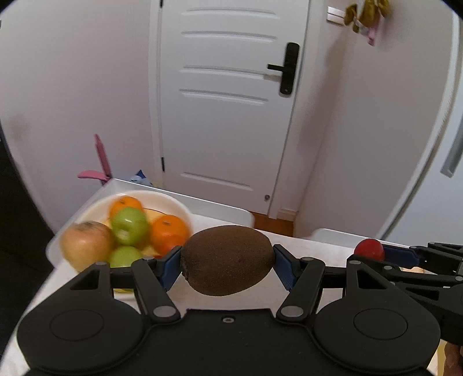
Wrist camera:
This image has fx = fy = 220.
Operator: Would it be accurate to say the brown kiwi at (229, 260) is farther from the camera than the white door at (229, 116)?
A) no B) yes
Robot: A
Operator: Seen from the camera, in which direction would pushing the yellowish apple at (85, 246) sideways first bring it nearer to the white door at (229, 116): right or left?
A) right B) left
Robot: A
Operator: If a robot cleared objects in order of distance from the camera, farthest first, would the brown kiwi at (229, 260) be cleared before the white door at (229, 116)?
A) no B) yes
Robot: A
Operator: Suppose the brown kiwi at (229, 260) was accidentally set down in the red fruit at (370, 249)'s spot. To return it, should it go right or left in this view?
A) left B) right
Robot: A
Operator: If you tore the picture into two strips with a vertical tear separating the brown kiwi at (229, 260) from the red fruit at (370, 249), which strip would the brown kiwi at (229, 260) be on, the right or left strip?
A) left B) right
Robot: A
